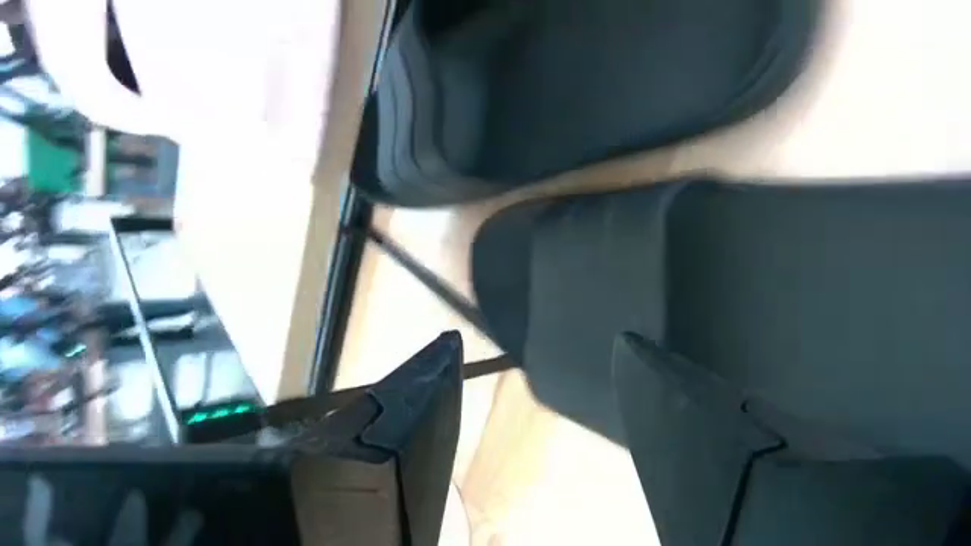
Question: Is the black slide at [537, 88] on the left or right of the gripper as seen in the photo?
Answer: right

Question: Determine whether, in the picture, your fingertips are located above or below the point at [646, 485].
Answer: above

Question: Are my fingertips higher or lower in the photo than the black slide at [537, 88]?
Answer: lower

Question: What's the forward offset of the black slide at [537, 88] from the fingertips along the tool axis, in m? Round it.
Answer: 0.16 metres

